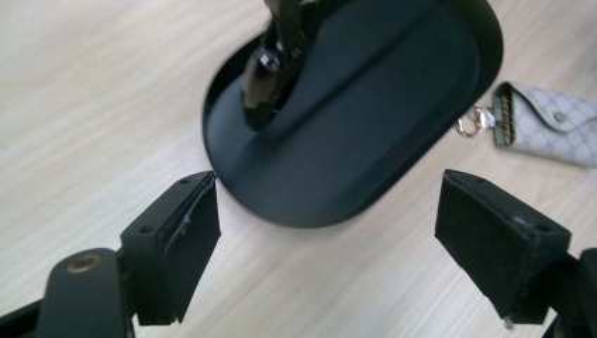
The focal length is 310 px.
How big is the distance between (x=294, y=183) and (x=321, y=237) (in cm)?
4.7

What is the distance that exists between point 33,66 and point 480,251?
30.0 centimetres

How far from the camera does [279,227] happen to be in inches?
9.21

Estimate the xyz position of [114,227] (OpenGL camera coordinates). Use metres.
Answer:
(-0.129, -0.041, -0.213)

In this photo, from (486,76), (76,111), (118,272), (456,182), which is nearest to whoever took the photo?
(118,272)

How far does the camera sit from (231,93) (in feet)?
0.809

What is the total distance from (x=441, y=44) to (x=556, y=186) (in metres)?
0.175

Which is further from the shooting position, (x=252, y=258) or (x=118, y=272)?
(x=252, y=258)

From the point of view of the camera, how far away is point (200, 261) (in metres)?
0.083

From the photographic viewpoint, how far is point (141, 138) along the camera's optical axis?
229mm

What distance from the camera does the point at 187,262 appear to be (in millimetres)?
76

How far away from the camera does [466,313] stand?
24.6 centimetres

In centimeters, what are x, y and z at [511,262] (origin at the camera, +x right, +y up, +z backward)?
(4.8, -2.1, -6.8)

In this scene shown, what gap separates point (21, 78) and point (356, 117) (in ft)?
0.842

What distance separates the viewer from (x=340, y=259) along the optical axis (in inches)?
9.34

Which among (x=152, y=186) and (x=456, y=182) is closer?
(x=456, y=182)

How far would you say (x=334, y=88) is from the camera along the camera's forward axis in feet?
0.870
